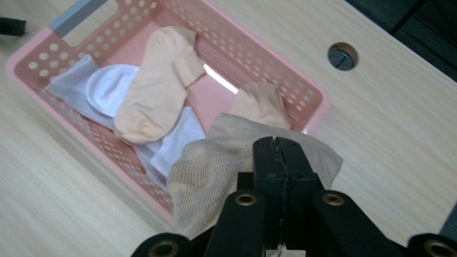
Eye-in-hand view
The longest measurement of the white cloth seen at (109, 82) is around 3 inches.
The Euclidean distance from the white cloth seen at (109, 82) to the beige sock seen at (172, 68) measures 3 inches.
